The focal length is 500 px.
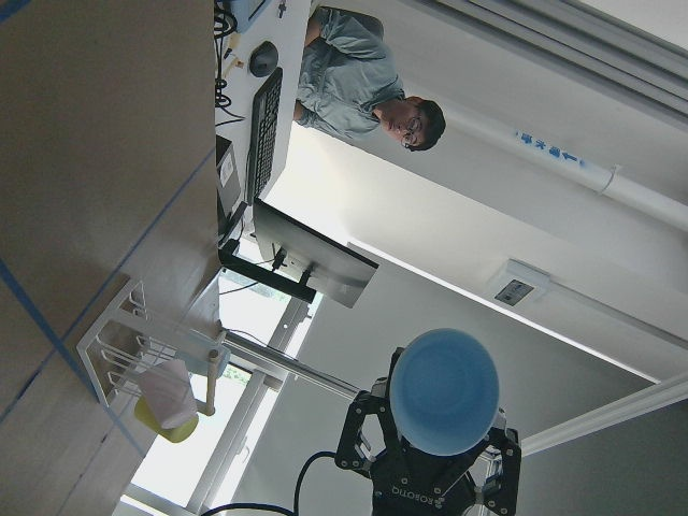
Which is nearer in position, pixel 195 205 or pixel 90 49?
pixel 90 49

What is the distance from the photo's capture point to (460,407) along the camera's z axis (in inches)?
15.19

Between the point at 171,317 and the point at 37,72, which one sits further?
the point at 171,317

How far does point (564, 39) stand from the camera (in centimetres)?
48.4

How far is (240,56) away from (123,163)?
55.2cm

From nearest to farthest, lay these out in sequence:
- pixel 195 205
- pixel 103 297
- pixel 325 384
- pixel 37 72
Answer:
1. pixel 37 72
2. pixel 103 297
3. pixel 195 205
4. pixel 325 384

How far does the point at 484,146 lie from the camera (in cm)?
255.7

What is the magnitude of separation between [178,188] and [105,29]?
33.4cm

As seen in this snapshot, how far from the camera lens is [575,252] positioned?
244.8 cm

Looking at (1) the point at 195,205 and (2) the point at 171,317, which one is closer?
(1) the point at 195,205

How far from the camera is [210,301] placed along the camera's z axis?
126.2 cm

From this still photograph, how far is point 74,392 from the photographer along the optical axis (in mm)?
732

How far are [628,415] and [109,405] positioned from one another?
0.984 m

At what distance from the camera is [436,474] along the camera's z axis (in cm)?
41.7

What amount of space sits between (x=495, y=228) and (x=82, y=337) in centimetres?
217.1

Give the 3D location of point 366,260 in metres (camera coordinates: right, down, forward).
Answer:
(0.047, 0.000, 1.097)

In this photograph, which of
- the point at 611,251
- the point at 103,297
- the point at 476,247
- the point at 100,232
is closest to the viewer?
the point at 100,232

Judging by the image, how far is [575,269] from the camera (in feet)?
8.360

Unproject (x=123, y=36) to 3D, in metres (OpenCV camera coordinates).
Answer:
(-0.218, -0.221, 0.490)

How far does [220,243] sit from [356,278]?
0.395m

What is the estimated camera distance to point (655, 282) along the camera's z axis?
241.8 centimetres

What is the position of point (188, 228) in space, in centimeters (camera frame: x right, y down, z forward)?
(-27.8, -5.8, 89.2)

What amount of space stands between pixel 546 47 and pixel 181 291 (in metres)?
0.786
